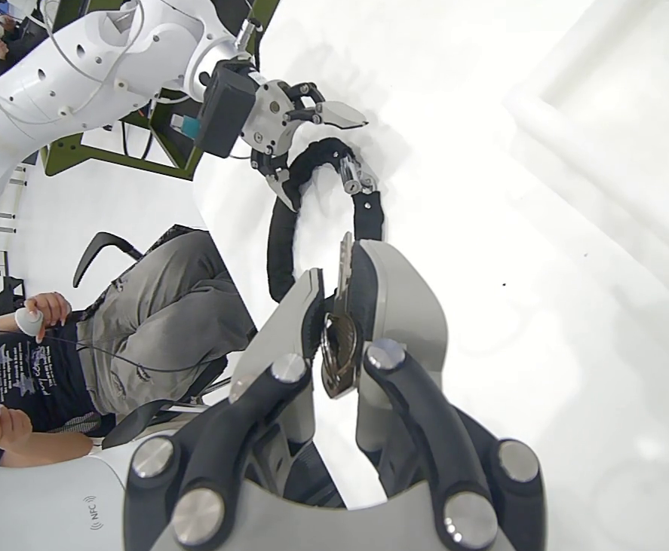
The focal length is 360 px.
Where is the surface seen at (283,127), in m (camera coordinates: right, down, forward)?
(-0.058, -0.159, 0.385)

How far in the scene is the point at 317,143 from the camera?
441 millimetres

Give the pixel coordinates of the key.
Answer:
[342, 309]

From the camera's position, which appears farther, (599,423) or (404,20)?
(404,20)

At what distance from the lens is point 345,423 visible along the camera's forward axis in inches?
16.92

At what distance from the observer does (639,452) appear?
0.24 meters

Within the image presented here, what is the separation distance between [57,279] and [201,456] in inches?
170.04

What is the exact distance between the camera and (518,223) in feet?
1.01

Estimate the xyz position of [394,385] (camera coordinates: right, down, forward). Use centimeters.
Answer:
(1.3, 2.5, 8.0)

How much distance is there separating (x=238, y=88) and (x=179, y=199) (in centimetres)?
198.5

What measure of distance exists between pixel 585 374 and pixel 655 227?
12.2 centimetres

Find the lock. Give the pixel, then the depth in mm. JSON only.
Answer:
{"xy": [323, 202], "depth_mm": 467}

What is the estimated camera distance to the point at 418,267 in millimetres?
374

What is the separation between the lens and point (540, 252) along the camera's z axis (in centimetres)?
29.7

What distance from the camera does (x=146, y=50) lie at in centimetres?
35.0

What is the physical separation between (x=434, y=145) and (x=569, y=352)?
0.762 ft

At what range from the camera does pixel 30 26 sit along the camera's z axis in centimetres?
180.9

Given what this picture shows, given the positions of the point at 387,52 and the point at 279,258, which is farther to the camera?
the point at 279,258

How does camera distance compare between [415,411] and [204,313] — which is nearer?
[415,411]
